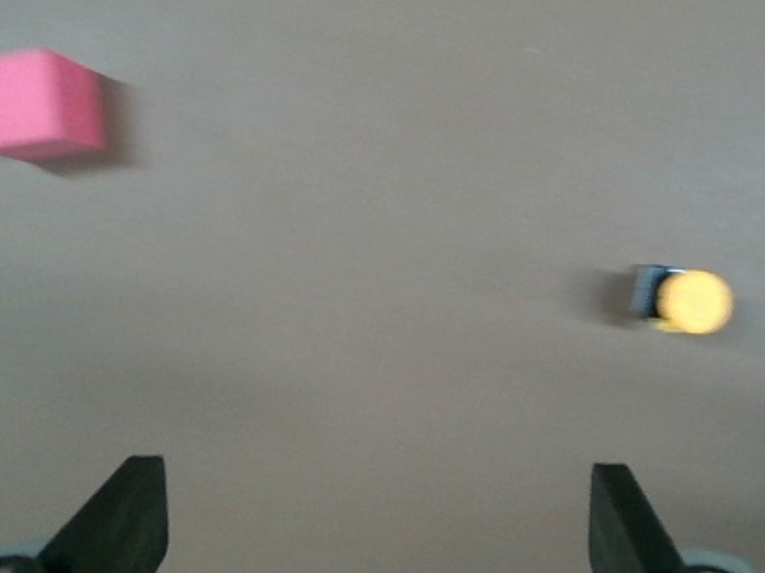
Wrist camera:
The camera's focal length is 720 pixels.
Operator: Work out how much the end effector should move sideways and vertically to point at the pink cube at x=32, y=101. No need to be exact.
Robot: 10 in to the left and 5 in up
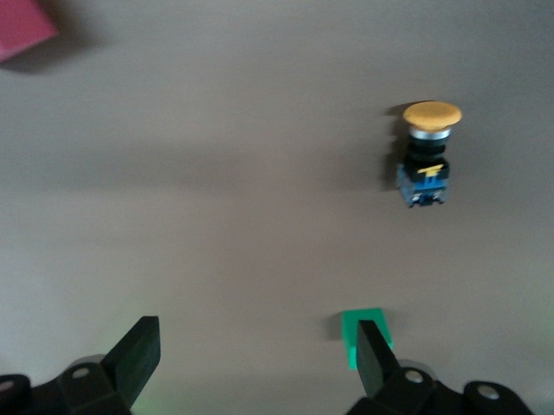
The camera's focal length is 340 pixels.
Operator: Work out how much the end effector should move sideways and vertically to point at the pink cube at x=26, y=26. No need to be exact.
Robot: 5 in to the left and 6 in up
